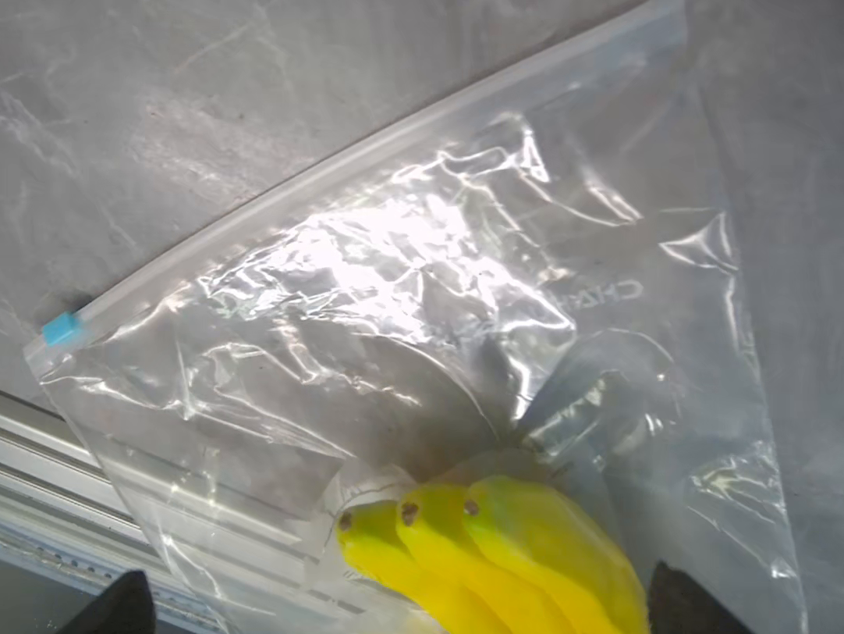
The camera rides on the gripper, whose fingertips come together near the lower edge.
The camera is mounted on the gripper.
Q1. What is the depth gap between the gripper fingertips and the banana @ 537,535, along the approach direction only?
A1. 0.067 m

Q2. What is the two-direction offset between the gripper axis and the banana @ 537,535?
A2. 0.045 m to the right, 0.061 m down

